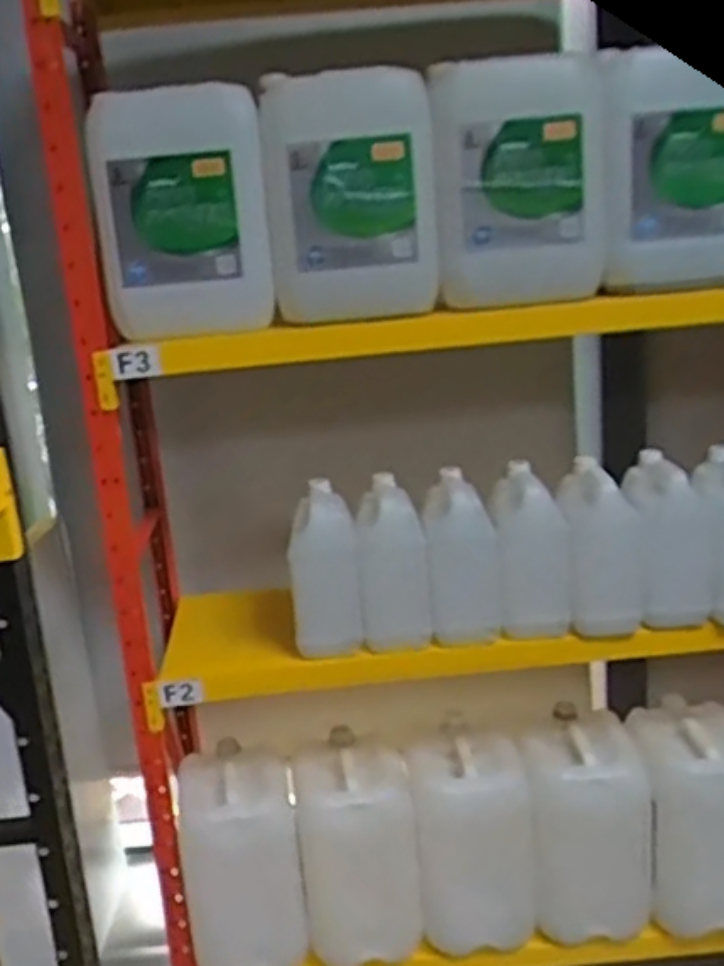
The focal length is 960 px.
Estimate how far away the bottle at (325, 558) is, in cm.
177.7
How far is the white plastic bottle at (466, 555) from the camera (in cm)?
177.6
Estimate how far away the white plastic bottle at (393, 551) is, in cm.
178.4
